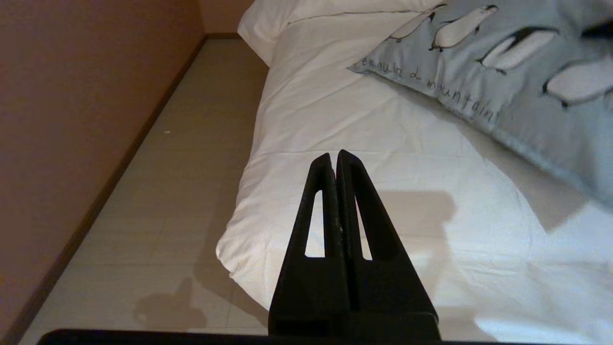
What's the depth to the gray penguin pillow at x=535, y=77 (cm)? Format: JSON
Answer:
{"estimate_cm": 44.5}
